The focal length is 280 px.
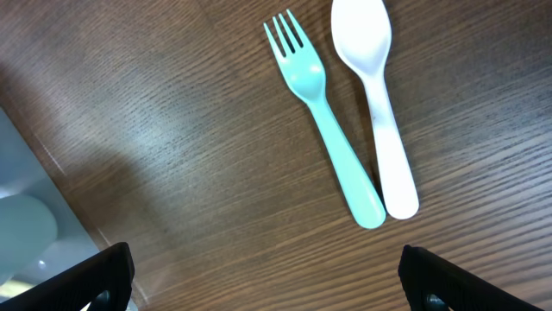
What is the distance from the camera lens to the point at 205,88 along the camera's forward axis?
200 mm

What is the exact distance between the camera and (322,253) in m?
0.23

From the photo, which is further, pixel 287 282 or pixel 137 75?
pixel 287 282

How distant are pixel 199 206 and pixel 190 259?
5.6 cm

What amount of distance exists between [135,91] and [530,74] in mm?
260

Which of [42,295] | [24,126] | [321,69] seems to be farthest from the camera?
[24,126]

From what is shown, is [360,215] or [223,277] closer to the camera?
[360,215]

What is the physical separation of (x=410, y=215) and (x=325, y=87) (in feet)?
0.35

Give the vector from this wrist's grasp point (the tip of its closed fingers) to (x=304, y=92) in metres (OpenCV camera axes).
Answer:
(0.020, -0.074, 0.086)

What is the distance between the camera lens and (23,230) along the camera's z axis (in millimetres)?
230

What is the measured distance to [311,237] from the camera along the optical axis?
0.733 ft

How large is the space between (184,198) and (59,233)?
0.14 m

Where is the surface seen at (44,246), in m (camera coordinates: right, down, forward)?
(-0.206, 0.083, 0.249)

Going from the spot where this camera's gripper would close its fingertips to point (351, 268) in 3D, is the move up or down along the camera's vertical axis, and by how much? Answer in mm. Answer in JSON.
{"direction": "down", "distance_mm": 58}

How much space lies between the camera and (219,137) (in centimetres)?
20.9

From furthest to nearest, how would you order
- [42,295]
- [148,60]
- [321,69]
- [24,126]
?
[24,126] → [148,60] → [321,69] → [42,295]

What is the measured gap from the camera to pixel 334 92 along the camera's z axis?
18.6 cm

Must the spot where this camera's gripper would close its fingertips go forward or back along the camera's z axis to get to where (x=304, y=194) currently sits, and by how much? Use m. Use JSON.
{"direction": "forward", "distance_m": 0.118}

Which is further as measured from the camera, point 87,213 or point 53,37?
point 87,213

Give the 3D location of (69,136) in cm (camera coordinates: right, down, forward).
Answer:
(-17.0, -1.5, 23.1)

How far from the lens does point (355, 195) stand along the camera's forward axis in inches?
7.81

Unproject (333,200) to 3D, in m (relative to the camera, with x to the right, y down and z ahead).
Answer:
(0.045, 0.035, 0.211)

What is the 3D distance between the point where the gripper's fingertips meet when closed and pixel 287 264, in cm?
15.3

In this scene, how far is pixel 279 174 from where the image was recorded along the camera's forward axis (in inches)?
8.31

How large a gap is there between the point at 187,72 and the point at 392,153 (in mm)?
151

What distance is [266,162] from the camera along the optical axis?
0.688 ft

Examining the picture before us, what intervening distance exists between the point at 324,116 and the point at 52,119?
0.723 ft
